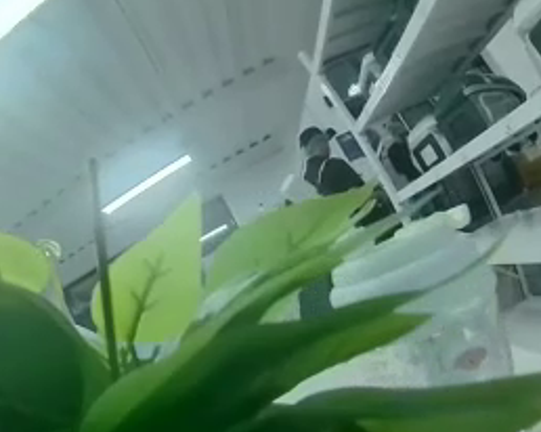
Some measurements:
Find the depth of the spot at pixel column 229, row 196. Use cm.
520 cm, roughly.
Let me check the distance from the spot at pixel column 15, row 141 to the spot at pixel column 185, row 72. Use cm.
~159 cm
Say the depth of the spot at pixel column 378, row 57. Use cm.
The camera is 155 cm from the spot at pixel column 378, row 57.
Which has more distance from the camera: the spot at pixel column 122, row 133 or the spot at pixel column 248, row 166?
The spot at pixel column 248, row 166.
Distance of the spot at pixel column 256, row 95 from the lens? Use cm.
It's about 391 cm away.
